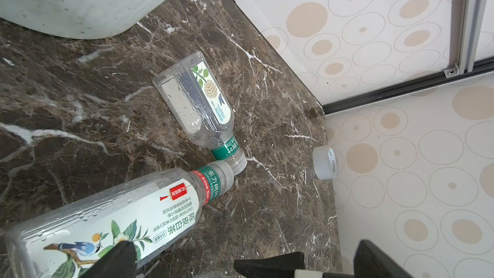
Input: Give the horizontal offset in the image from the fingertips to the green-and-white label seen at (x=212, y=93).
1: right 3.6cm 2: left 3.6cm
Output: 2
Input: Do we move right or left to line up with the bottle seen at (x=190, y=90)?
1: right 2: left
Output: 2
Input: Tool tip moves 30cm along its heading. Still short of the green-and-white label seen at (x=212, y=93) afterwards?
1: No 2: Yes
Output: 1
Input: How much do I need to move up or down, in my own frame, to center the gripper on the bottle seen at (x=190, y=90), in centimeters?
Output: up 0.7cm
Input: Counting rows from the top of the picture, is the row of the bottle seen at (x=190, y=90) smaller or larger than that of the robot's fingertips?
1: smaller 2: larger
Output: 1
